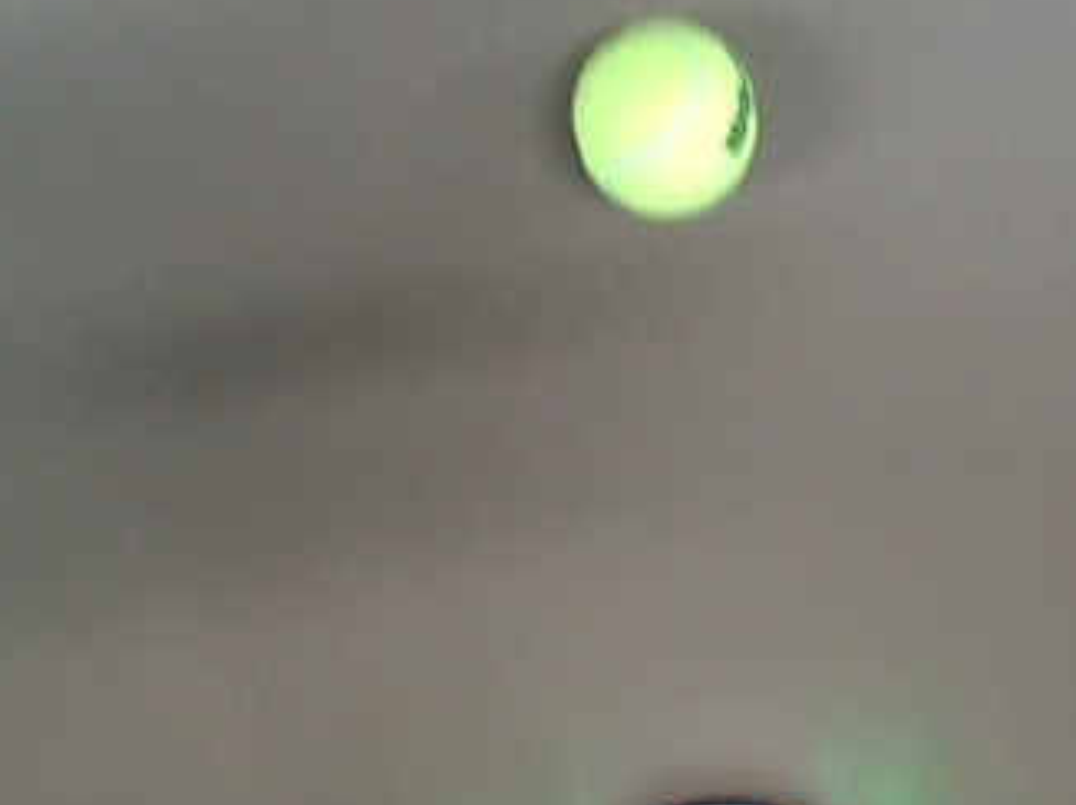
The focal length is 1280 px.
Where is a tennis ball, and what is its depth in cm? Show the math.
Pixel: (661, 103)
Endpoints: (639, 25), (693, 216)
Size in the image = √((693 − 639)² + (216 − 25)²) = 198 px
Actual size ≈ 6.9 cm
Distance from the camera = focal length × actual size ÷ size in the image = 1280 × 6.9 ÷ 198 = 44.6 cm
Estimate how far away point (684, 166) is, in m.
0.45
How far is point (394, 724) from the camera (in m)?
0.67
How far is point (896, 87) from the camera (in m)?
0.50
